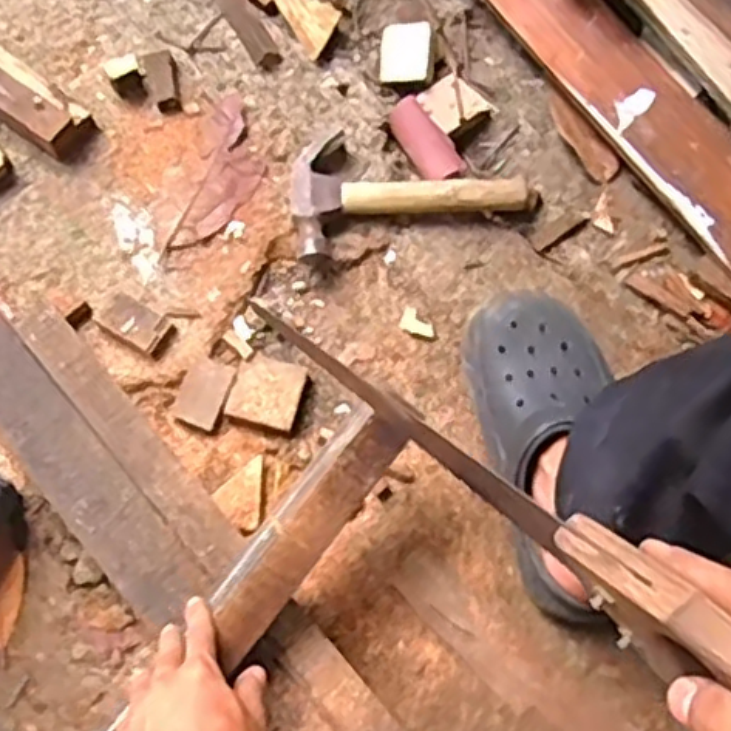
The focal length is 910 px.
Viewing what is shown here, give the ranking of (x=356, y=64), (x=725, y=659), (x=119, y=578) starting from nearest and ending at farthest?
(x=725, y=659) < (x=119, y=578) < (x=356, y=64)

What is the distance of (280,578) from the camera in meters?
0.640

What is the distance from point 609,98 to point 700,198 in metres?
0.127

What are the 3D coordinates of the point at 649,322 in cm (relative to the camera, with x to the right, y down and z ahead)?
(25.8, -3.9, 82.7)

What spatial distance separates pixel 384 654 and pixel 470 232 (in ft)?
1.260

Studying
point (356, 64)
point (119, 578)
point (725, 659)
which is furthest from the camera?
point (356, 64)

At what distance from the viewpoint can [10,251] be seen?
82.9cm

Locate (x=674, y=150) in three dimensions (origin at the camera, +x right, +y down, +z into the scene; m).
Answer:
(0.285, -0.198, 0.837)

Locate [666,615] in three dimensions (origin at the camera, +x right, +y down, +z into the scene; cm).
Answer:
(11.4, 9.5, 34.6)

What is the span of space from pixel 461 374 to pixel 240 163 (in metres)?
0.291

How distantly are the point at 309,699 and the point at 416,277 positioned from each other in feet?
1.233

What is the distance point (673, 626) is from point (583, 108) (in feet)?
2.104

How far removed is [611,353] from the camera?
822 millimetres

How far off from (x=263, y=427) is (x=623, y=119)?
0.437 metres

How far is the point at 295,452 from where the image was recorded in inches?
31.47

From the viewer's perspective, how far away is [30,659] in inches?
28.83

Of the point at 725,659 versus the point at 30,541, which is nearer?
the point at 725,659

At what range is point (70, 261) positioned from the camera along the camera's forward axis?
82.8 centimetres

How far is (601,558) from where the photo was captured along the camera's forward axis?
1.229 ft

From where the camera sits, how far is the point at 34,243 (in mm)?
833

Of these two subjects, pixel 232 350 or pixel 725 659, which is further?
pixel 232 350

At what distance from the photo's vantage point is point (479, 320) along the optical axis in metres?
0.773
